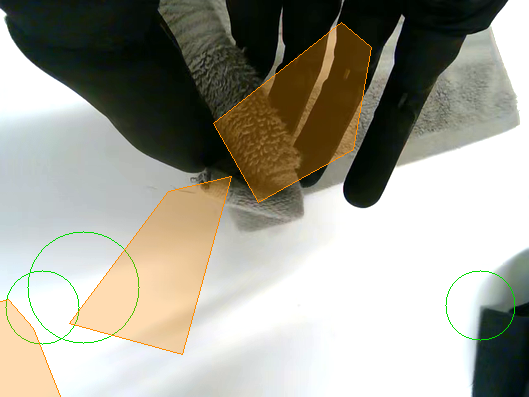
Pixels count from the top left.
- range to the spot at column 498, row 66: 28.7 centimeters.
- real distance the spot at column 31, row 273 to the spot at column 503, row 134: 38.5 centimeters.
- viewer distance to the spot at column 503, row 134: 29.0 centimeters.
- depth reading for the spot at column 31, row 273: 19.9 centimeters.
